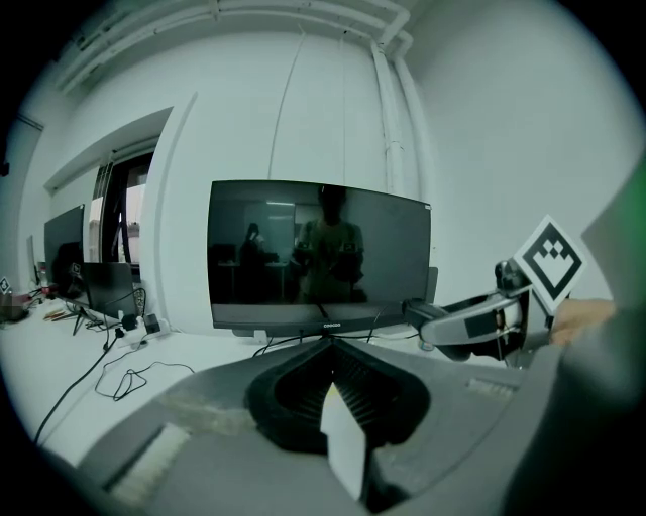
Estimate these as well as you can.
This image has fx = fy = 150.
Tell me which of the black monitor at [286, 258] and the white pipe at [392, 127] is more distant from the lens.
the white pipe
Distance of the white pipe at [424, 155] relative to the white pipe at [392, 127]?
214 mm
